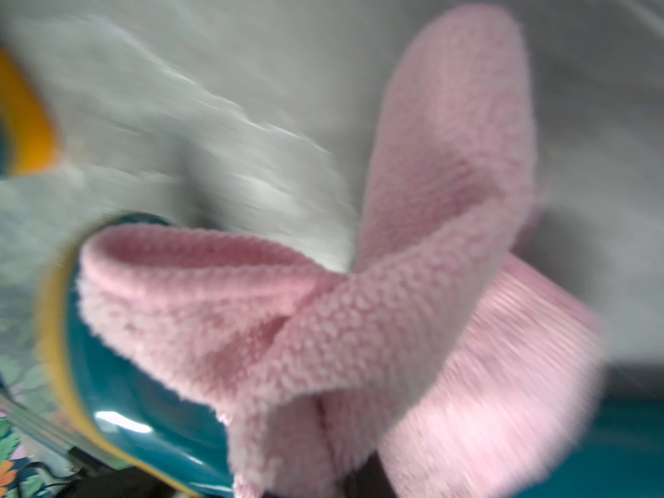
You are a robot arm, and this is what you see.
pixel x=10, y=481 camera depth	54.7 centimetres
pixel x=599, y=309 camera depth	11.7 centimetres
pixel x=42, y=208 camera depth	21.9 centimetres
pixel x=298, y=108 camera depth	12.6 centimetres
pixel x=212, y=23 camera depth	12.3 centimetres
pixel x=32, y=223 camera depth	23.2 centimetres
